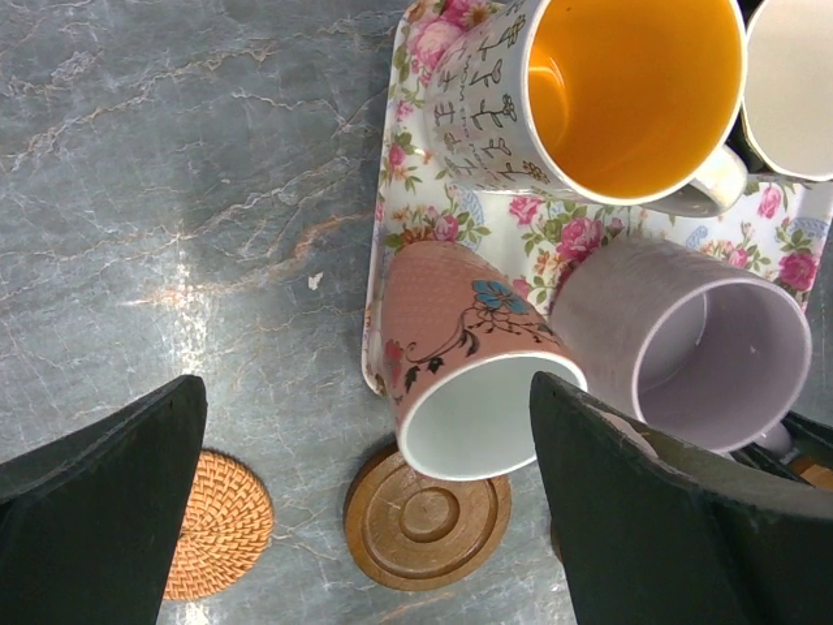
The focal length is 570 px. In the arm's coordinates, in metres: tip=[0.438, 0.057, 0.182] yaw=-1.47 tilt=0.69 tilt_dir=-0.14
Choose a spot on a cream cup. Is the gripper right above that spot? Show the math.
Cream cup: at (828, 78)
Spot straight below the gripper: (308, 283)
Gap right in the image ≈ 0.223 m
Gap up in the image ≈ 0.097 m
Image right, in the arm's axes = (cos(yaw), sin(yaw)) = (cos(-1.47), sin(-1.47)) = (0.101, -0.995)
Image up, in the arm's axes = (-sin(yaw), cos(yaw)) = (0.995, 0.101)
Move = gap right × image right + gap up × image up = 0.223 × (0.101, -0.995) + 0.097 × (0.995, 0.101) = (0.119, -0.212) m
Goal = tip + move = (0.438, 0.057) + (0.119, -0.212) = (0.557, -0.155) m
Length of the move = √(0.119² + (-0.212)²) = 0.243 m
Lined up (within 0.02 m)? 0.243 ≥ 0.02, so no
